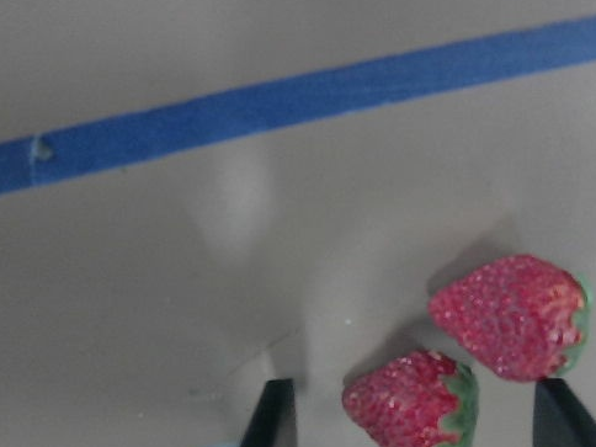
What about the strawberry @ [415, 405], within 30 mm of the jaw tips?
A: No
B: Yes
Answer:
B
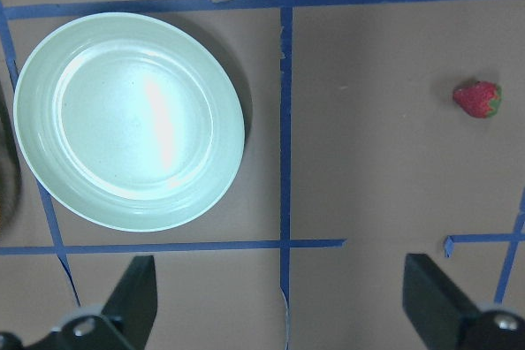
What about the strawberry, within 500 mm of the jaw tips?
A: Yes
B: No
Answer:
A
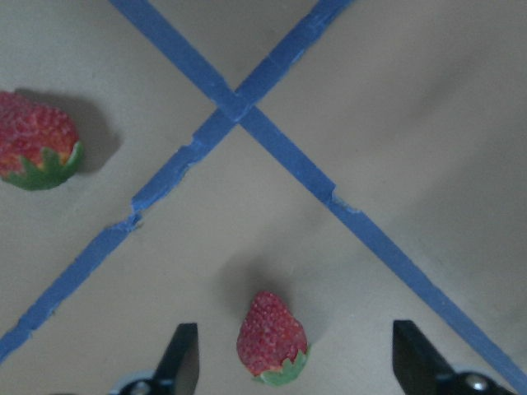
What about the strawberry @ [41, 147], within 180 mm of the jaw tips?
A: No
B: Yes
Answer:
B
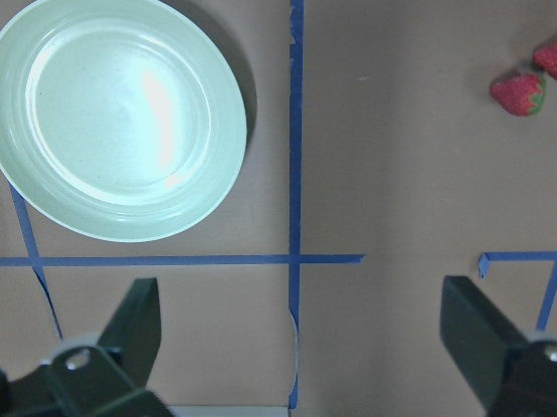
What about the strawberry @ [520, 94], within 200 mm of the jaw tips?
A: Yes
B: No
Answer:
B
